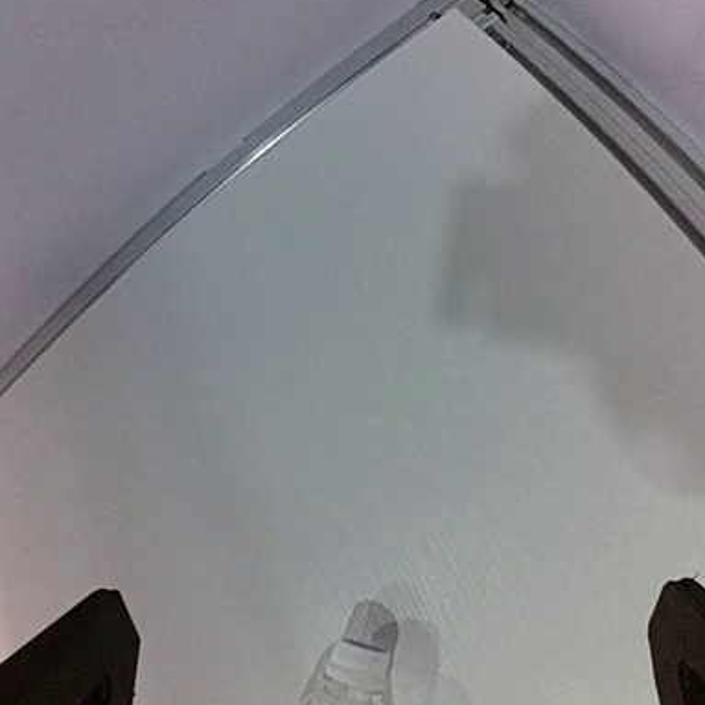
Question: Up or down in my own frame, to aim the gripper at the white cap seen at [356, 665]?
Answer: down

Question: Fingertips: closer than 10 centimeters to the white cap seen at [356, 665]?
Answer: no

